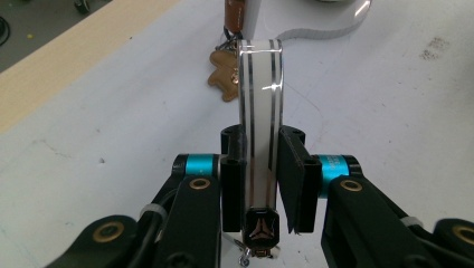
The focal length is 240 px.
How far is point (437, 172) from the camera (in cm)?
25.4
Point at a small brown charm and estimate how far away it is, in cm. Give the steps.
Location: (224, 76)
Opposite edges: (223, 50), (223, 99)
Size in the image = 99 - 50 = 49 px
True size: about 5.4 cm
Depth = focal length * true size / size in the image = 240 * 5.4 / 49 = 26.4 cm
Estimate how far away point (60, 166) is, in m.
0.227
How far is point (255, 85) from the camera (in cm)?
9.3
